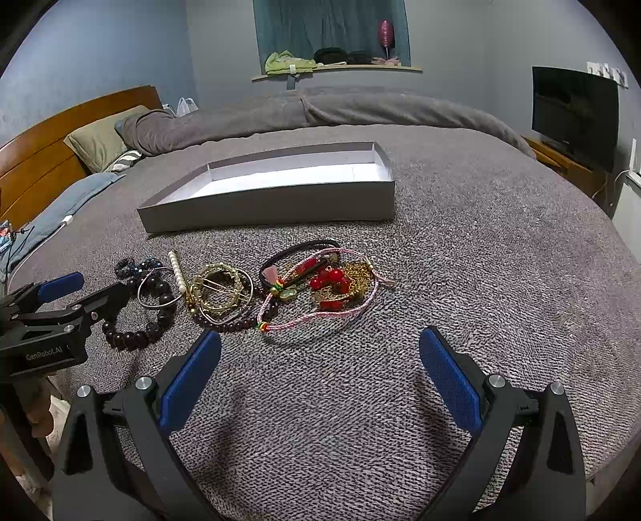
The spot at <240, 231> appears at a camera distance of 0.226 meters.
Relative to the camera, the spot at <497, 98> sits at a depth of 1.398 meters.
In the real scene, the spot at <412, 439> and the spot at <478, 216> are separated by 0.205 meters, point to point.
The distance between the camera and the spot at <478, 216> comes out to 0.203 meters.
